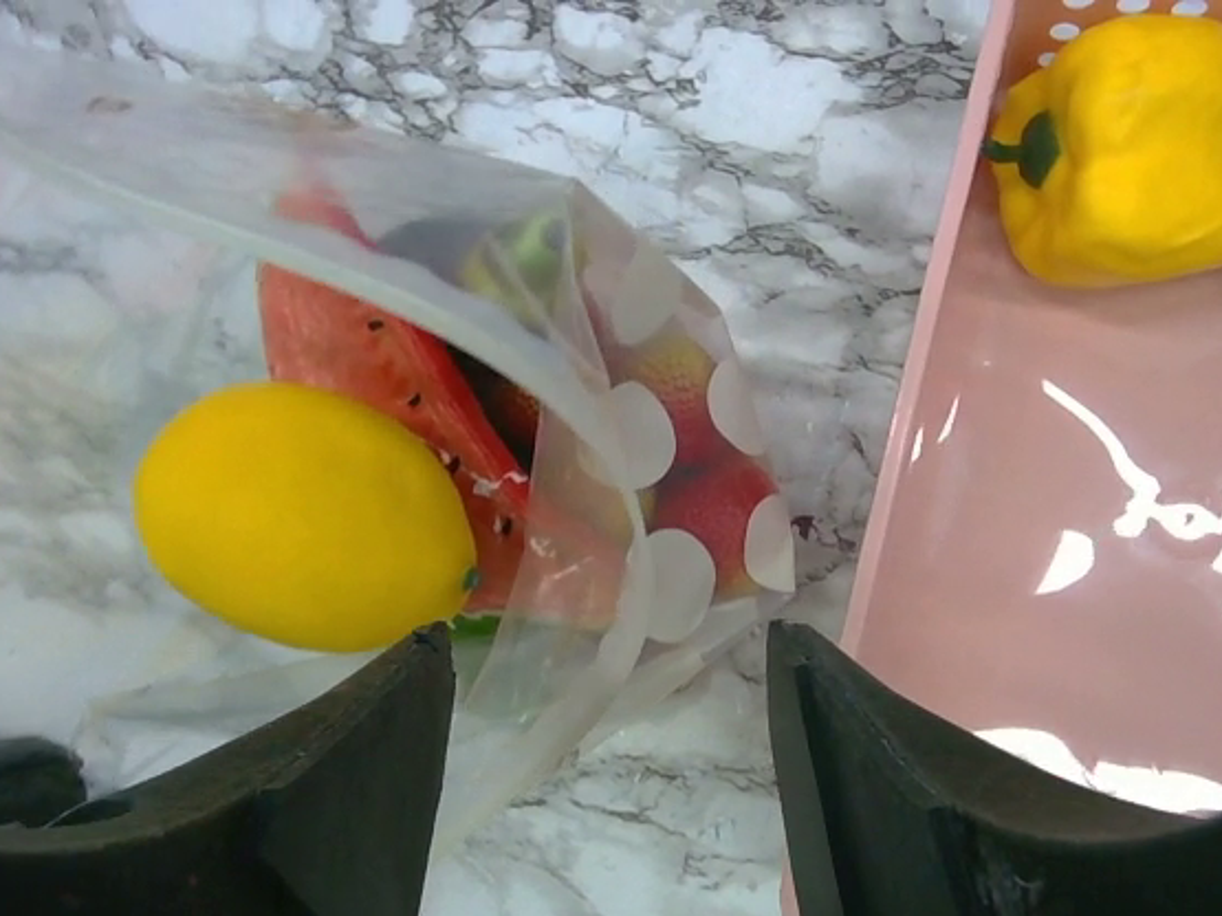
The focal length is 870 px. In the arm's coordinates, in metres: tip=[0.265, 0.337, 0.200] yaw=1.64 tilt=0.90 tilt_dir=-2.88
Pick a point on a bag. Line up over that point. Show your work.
Bag: pixel (577, 639)
Where the gripper would land: (703, 610)
Gap right in the picture ≈ -0.025 m
Gap up in the picture ≈ -0.005 m
Picture right, in the arm's axes = (cos(yaw), sin(yaw)) = (cos(1.64), sin(1.64)) = (-0.069, 0.998)
Picture up, in the arm's axes = (-sin(yaw), cos(yaw)) = (-0.998, -0.069)
Move = gap right * picture right + gap up * picture up = -0.025 * (-0.069, 0.998) + (-0.005) * (-0.998, -0.069) = (0.007, -0.025) m
Target = tip + move = (0.265, 0.337) + (0.007, -0.025) = (0.272, 0.312) m
Length of the move = sqrt(0.007^2 + (-0.025)^2) = 0.026 m
Lined up to begin with (within 0.02 m)? 0.026 >= 0.02, so no
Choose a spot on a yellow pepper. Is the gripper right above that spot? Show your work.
Yellow pepper: pixel (1170, 144)
Where the gripper would land: (703, 610)
Gap right in the picture ≈ 0.125 m
Gap up in the picture ≈ 0.123 m
Picture right, in the arm's axes = (cos(yaw), sin(yaw)) = (cos(1.64), sin(1.64)) = (-0.069, 0.998)
Picture up, in the arm's axes = (-sin(yaw), cos(yaw)) = (-0.998, -0.069)
Move = gap right * picture right + gap up * picture up = 0.125 * (-0.069, 0.998) + 0.123 * (-0.998, -0.069) = (-0.131, 0.116) m
Target = tip + move = (0.265, 0.337) + (-0.131, 0.116) = (0.134, 0.453) m
Length of the move = sqrt((-0.131)^2 + 0.116^2) = 0.175 m
Lined up (within 0.02 m)? 0.175 >= 0.02, so no
